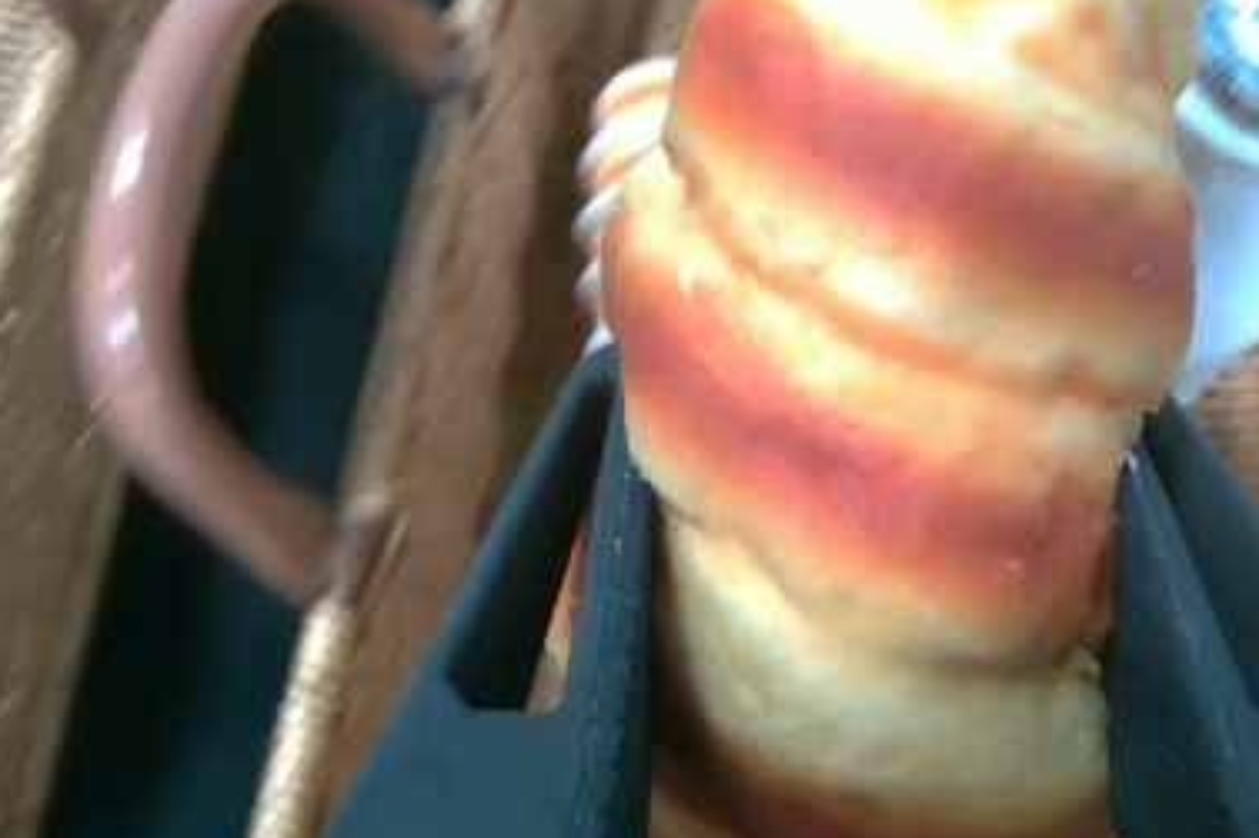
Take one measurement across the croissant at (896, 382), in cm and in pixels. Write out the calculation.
Physical span ≈ 4.7 cm
Edge pixels: (622, 369), (1159, 396)
Span in pixels = √((1159 - 622)² + (396 - 369)²) = 538 px
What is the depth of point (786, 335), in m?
0.09
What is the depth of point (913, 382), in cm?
8.6
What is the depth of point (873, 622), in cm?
8.8
